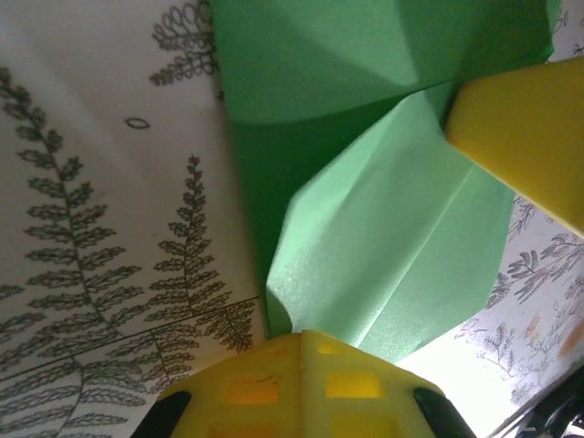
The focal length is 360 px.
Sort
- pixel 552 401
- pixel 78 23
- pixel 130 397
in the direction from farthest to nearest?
pixel 552 401 > pixel 130 397 > pixel 78 23

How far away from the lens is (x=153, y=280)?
65mm

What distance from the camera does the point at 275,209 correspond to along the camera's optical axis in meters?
0.071

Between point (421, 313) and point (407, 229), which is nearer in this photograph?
point (407, 229)

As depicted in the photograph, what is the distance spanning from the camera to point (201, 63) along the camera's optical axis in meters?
0.054

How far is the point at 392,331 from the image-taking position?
0.385 ft

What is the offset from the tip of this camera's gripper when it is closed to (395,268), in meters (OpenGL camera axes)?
(0.027, 0.020, -0.008)

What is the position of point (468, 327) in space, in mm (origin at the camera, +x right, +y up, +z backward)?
(74, -46, -151)

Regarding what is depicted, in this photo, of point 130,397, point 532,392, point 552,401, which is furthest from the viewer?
point 552,401

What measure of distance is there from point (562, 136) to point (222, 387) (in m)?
0.079

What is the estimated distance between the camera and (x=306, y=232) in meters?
0.078

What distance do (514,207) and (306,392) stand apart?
0.350 ft

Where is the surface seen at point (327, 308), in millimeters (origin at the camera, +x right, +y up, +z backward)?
(8, -23, -93)

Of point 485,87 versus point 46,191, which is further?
point 485,87

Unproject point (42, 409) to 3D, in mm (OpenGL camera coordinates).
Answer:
(-46, -34, -64)

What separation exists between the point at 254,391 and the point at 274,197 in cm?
3.9

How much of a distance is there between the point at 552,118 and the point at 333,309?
0.064m

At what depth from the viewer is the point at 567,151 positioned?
0.211 ft

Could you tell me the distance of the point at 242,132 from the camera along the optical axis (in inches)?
2.42

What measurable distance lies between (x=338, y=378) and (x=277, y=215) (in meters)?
0.035

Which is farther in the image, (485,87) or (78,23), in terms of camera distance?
(485,87)

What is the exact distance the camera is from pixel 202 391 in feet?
0.209

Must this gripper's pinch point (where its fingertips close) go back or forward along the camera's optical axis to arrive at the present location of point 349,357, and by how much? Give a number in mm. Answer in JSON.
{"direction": "back", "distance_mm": 18}

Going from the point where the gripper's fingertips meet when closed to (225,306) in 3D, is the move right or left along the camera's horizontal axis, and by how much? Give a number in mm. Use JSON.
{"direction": "left", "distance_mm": 17}

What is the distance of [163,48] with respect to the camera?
50 mm

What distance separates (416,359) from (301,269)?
83 millimetres

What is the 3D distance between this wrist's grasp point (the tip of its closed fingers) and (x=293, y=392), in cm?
3.1
